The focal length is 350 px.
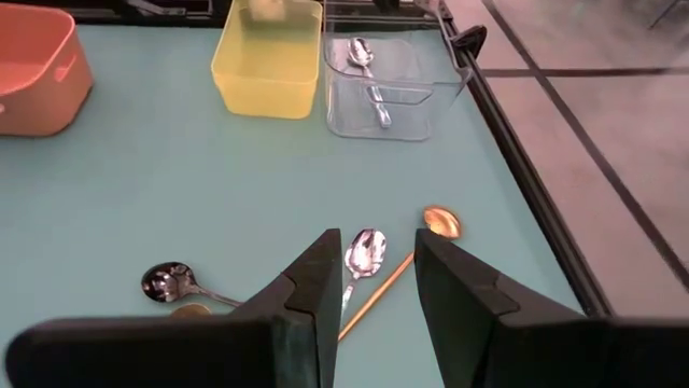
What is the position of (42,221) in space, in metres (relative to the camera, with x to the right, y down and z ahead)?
(-0.307, 0.030, 0.350)

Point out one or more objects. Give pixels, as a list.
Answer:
- clear tray (382,81)

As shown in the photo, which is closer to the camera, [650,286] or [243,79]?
[243,79]

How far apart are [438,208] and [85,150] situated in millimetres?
418

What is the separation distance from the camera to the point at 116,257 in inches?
13.33

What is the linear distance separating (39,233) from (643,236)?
6.413ft

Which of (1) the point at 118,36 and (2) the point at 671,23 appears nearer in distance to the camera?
(1) the point at 118,36

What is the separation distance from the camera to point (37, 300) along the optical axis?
1.015 feet

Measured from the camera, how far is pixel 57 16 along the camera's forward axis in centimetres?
40.9

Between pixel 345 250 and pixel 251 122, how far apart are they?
215 millimetres

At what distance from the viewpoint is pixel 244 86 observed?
420 mm

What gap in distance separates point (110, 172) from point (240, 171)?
0.143 m

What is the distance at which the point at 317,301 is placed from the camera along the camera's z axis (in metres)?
0.064

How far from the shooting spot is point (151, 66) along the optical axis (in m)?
0.496

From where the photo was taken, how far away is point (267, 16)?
1.823 feet

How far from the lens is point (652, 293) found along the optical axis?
4.372ft

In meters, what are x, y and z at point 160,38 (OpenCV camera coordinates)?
(-0.283, -0.237, 0.533)

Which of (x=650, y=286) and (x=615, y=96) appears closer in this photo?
(x=650, y=286)
